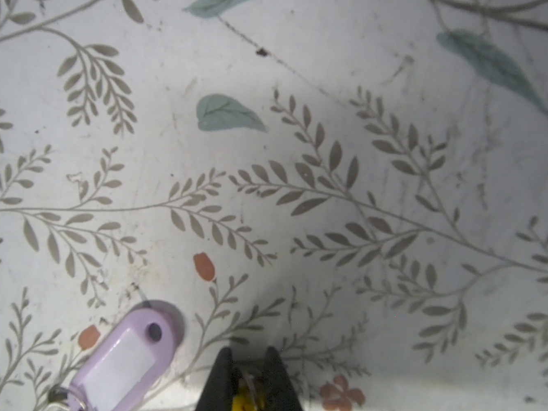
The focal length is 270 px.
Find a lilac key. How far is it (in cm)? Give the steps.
Position in the image: (130, 360)
Edge pixels: (96, 349), (146, 391)
Size in pixels = √((146 - 96)² + (391 - 349)²) = 65 px
Physical size ≈ 2.2 cm
Distance from the camera = focal length · physical size / size in pixels = 270 · 2.2 / 65 = 9.1 cm
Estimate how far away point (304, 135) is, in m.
0.089
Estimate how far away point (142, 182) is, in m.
0.094
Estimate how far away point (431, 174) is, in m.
0.088
